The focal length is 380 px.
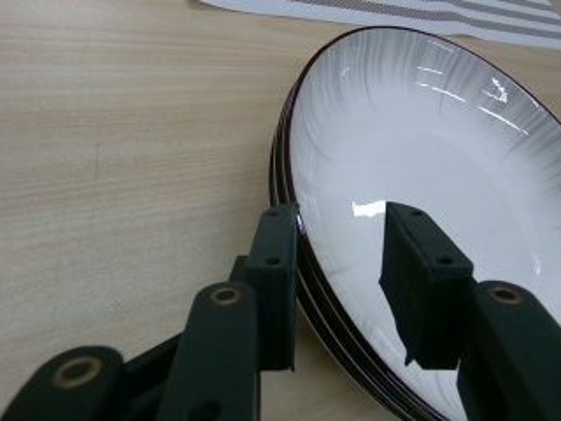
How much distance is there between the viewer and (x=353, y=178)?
6.67 inches

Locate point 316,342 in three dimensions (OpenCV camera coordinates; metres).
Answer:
(0.014, 0.049, 0.140)

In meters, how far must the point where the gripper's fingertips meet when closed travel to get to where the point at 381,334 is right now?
0.04

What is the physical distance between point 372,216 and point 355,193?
1.3cm

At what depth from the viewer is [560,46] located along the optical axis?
0.38 m

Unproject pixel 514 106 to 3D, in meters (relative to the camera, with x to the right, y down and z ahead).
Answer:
(0.129, -0.057, 0.198)

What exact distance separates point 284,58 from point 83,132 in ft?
0.37

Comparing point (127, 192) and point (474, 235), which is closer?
point (127, 192)

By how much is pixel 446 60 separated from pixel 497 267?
109mm

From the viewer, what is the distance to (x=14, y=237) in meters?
0.13

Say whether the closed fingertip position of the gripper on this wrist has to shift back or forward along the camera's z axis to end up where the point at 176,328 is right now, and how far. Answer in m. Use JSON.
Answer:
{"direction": "forward", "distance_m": 0.019}

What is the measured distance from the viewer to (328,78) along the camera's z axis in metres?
0.16

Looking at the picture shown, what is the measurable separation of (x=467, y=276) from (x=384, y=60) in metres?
0.14

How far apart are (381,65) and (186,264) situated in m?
0.13

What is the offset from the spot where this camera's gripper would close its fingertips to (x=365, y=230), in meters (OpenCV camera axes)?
(0.018, 0.001, 0.050)

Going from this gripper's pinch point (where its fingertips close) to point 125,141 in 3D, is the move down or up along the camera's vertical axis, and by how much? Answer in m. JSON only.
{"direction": "up", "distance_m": 0.035}

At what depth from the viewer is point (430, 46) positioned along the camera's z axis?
0.18m

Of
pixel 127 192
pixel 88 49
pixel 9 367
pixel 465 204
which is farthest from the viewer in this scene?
pixel 465 204

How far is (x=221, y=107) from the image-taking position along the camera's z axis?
0.18 metres

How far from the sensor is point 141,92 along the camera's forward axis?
16.8 cm

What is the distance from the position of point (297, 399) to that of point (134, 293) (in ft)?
0.22

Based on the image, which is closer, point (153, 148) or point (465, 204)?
point (153, 148)

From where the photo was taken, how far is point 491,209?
19.4 centimetres

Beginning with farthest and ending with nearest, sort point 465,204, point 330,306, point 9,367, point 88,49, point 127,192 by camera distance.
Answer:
point 465,204 → point 88,49 → point 127,192 → point 9,367 → point 330,306

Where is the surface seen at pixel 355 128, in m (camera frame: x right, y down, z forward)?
(0.035, -0.038, 0.176)

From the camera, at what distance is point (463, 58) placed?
193 mm

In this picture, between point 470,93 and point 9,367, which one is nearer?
point 9,367
